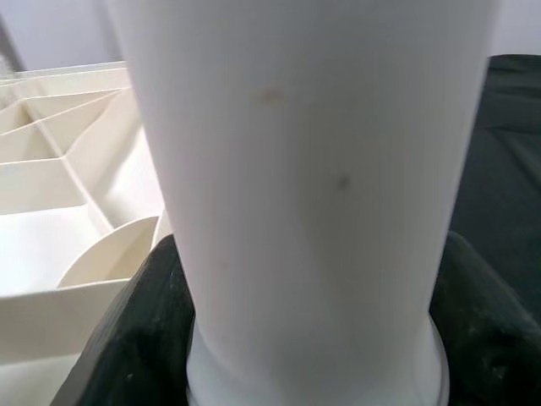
the leg at column 313, row 170 depth	49mm.
the spot at pixel column 46, row 294 z-depth	104mm.
the spot at pixel column 270, row 15 depth (from camera)	41mm.
depth of the spot at pixel column 311, row 238	55mm.
the spot at pixel column 214, row 157 camera range	50mm.
camera depth of the spot at pixel column 176, row 288	62mm.
